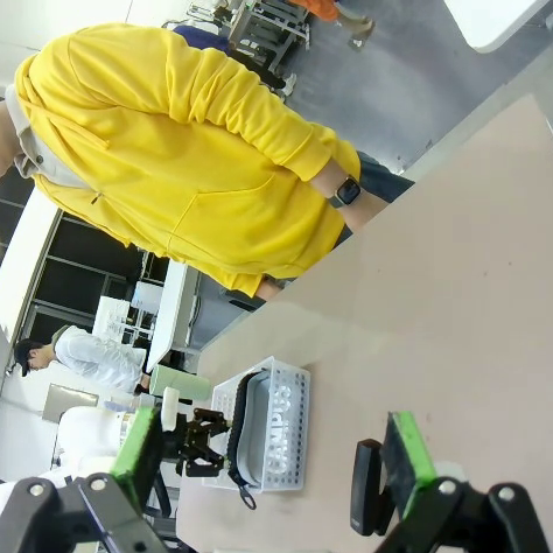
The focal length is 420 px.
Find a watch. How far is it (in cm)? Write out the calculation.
Location: (349, 191)
Edge pixels: (335, 207), (356, 182)
Apparent span = sqrt((356 - 335)^2 + (207 - 182)^2) = 33 px
Physical span: about 5.7 cm
Depth = focal length * physical span / apparent span = 420 * 5.7 / 33 = 72.5 cm
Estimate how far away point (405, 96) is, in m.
2.143
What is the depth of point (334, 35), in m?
3.399
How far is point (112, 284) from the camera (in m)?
5.728
